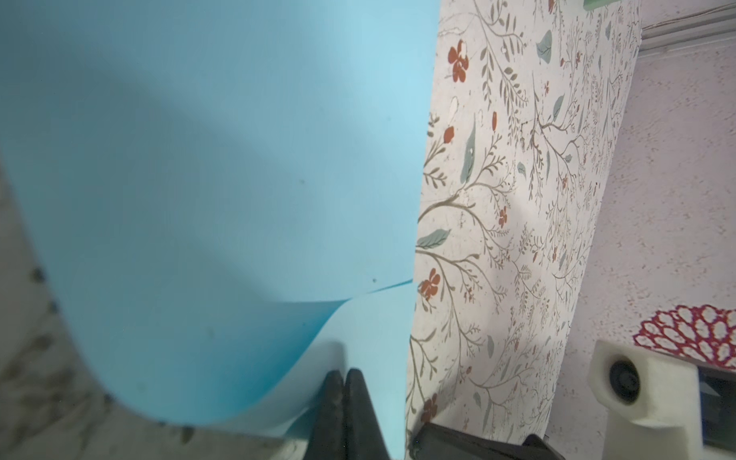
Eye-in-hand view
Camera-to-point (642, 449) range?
14.1 centimeters.
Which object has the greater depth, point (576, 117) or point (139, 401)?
Point (576, 117) is deeper.
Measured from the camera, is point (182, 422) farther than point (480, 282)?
No.
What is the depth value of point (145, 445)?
Its depth is about 5.6 centimeters.
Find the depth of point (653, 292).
About 50.4 centimeters from the camera.
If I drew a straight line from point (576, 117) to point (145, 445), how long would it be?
Roughly 38.4 centimeters.
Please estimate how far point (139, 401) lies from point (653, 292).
roughly 69.8 centimeters
